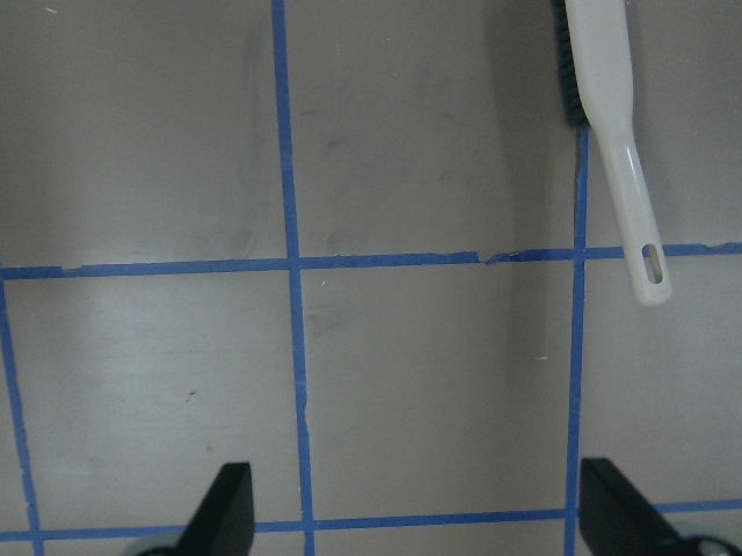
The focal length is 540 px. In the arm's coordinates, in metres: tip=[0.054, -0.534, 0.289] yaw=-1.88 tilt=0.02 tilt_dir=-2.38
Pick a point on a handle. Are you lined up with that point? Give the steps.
Handle: at (642, 249)
Going straight down, the gripper lands at: (382, 311)
Offset right in the picture: about 0.182 m
Offset up in the picture: about 0.053 m
Picture right, in the arm's axes = (cos(yaw), sin(yaw)) = (cos(-1.88), sin(-1.88)) = (-0.304, -0.953)
Picture up, in the arm's axes = (-sin(yaw), cos(yaw)) = (0.953, -0.304)
Move = offset right * picture right + offset up * picture up = 0.182 * (-0.304, -0.953) + 0.053 * (0.953, -0.304) = (-0.005, -0.190) m
Goal = tip + move = (0.054, -0.534) + (-0.005, -0.190) = (0.049, -0.724) m
Length of the move = sqrt((-0.005)^2 + (-0.190)^2) = 0.190 m
Lined up (within 0.02 m)? 0.190 >= 0.02, so no
